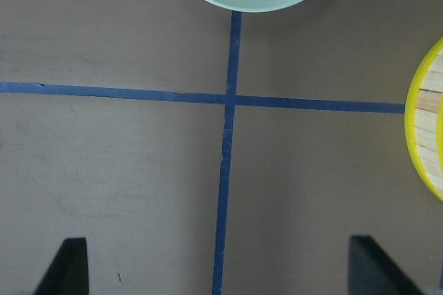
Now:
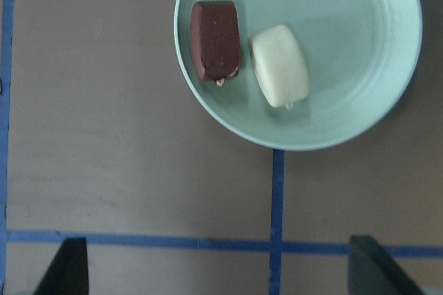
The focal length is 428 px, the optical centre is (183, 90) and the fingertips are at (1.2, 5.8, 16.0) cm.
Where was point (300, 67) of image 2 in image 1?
out of view
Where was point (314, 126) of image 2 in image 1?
out of view
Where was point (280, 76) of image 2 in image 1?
out of view
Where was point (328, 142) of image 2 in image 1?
[279, 7]
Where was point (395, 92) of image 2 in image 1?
out of view
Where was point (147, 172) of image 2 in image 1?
[121, 34]
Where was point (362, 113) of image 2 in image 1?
out of view
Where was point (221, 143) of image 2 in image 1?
[186, 11]
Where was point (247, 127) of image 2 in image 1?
out of view
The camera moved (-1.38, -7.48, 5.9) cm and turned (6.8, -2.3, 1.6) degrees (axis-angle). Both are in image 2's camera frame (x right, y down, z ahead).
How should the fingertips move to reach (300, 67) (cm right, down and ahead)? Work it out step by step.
Same point in image 1: out of view, so can't triangulate
Estimated depth ~ 34.0 cm
Right of the camera = (x - centre x) * depth / focal length = (300 - 183) * 34.0 / 428 = 9.3 cm
Down from the camera = (y - centre y) * depth / focal length = (67 - 90) * 34.0 / 428 = -1.8 cm
From the fingertips = (right, down, depth) - fingertips = (9.3, -1.8, 34.0) - (1.2, 5.8, 16.0) = (8.1, -7.6, 18.0) cm
Between the fingers? no
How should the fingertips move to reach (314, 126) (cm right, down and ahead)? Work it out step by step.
Same point in image 1: out of view, so can't triangulate
Estimated depth ~ 35.5 cm
Right of the camera = (x - centre x) * depth / focal length = (314 - 183) * 35.5 / 428 = 10.9 cm
Down from the camera = (y - centre y) * depth / focal length = (126 - 90) * 35.5 / 428 = 3.0 cm
From the fingertips = (right, down, depth) - fingertips = (10.9, 3.0, 35.5) - (1.2, 5.8, 16.0) = (9.7, -2.8, 19.5) cm
Between the fingers? no
